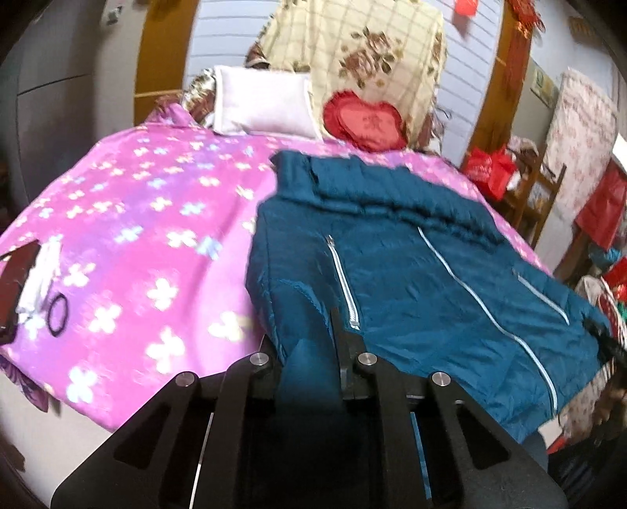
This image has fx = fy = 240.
the floral quilt at pixel (361, 51) vs the teal padded jacket at pixel (412, 274) depth delta: 57.1 centimetres.
closest to lens, the red heart cushion at pixel (368, 121) or the white pillow at pixel (263, 102): The white pillow.
pixel (143, 164)-to-pixel (289, 138) depth gap: 35.2 centimetres.
nearer to lens (the pink flowered bedspread at pixel (137, 235) / pixel (343, 214)): The pink flowered bedspread at pixel (137, 235).
which farther pixel (406, 319) or pixel (381, 131): Pixel (381, 131).
pixel (412, 122) depth value: 104.7 centimetres.
distance camera to pixel (490, 200): 115.4 centimetres.
